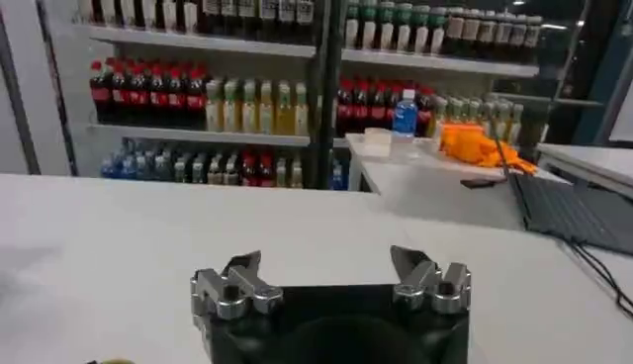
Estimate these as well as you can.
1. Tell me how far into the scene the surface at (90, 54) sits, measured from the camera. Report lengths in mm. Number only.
1291
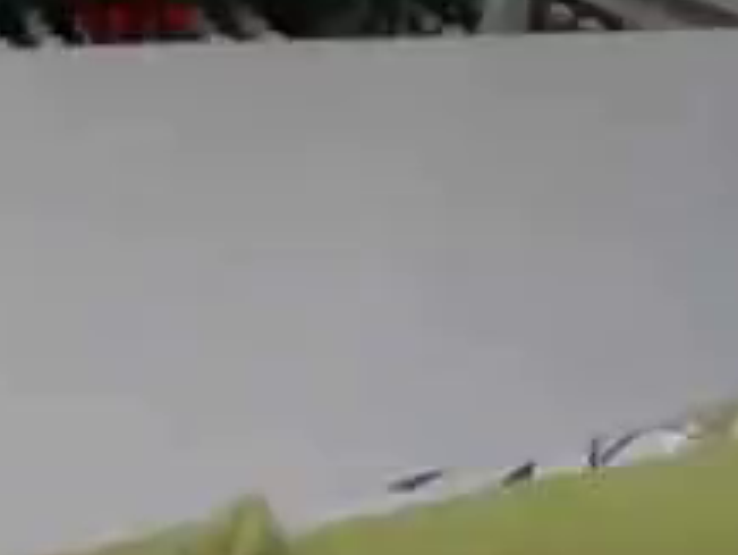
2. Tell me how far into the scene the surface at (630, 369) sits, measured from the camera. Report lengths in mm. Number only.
400
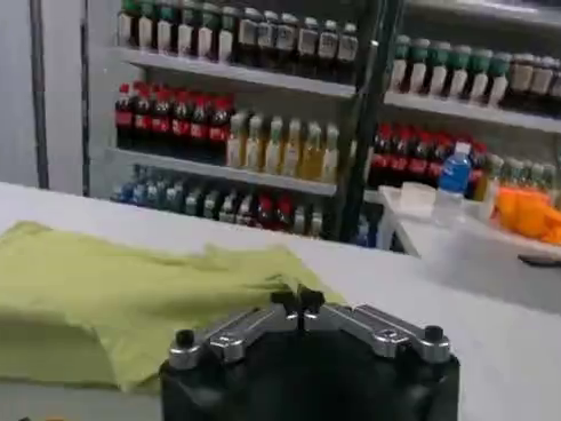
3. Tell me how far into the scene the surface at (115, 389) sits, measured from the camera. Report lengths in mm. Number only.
326
